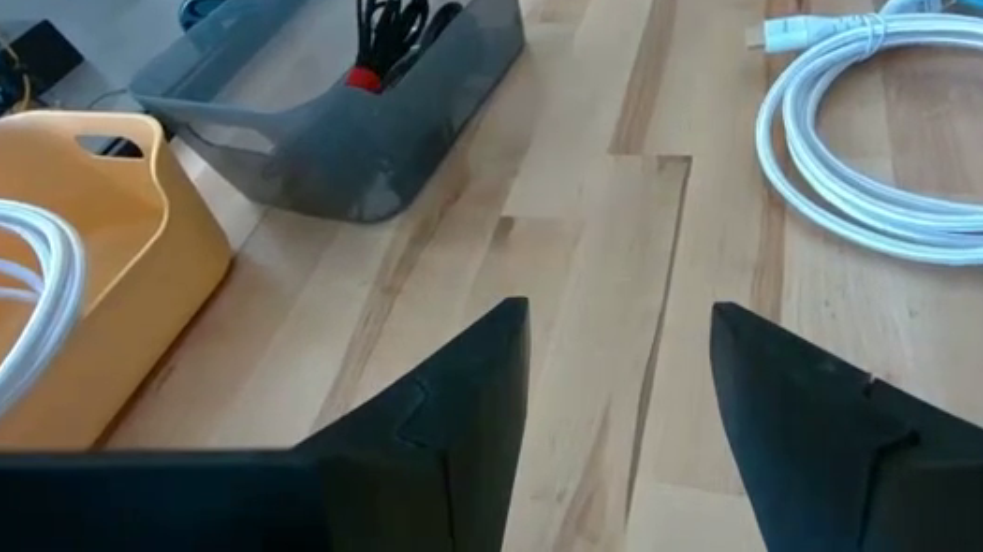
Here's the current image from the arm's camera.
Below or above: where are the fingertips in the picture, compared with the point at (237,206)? In the picture, the fingertips are below the point at (237,206).
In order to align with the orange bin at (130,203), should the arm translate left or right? Pretty sure it's left.
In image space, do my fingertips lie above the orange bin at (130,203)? No.
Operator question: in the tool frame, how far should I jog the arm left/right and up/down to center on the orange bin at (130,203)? It's 25.5 centimeters to the left and 5.0 centimeters down in the gripper's frame.
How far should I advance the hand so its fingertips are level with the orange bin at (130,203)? Still 22.2 centimeters.
